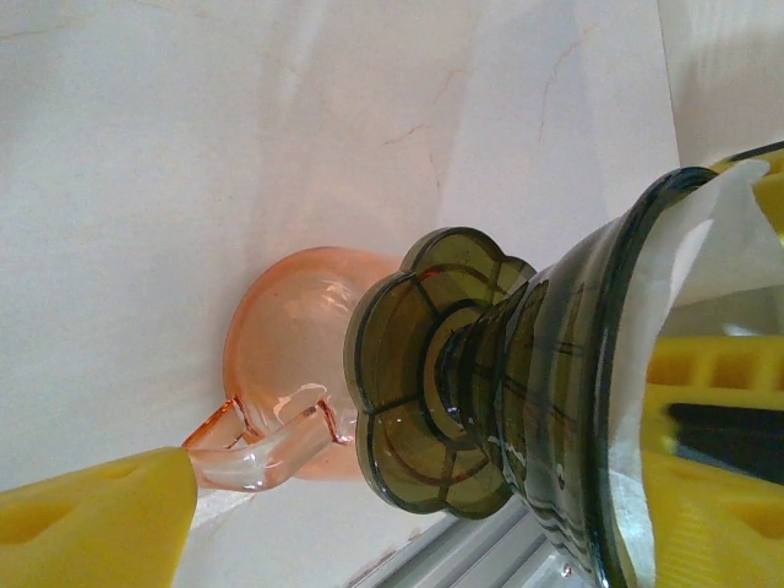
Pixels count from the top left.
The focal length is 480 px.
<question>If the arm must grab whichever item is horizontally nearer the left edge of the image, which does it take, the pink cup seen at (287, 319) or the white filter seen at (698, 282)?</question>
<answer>The pink cup.</answer>
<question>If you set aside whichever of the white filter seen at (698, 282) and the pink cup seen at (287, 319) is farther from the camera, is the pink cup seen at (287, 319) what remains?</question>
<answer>No.</answer>
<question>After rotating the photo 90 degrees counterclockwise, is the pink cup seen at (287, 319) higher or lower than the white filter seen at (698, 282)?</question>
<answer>Lower.</answer>
